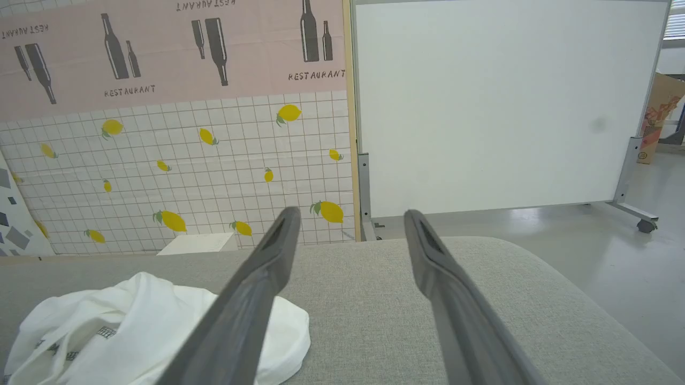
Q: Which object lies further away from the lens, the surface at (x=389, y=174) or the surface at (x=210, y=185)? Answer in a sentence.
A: In terms of distance to the camera, between the surface at (x=389, y=174) and the surface at (x=210, y=185) the larger belongs to the surface at (x=389, y=174).
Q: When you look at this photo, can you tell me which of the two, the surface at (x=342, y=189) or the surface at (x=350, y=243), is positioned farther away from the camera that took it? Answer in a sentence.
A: As for the surface at (x=342, y=189) and the surface at (x=350, y=243), the farther away is the surface at (x=342, y=189).
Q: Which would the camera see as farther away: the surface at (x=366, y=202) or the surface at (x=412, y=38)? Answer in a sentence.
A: Given the surface at (x=366, y=202) and the surface at (x=412, y=38), the farther one from the lens is the surface at (x=366, y=202).
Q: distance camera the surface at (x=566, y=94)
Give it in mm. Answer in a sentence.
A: Measured from the camera, the surface at (x=566, y=94) is 968 millimetres away.
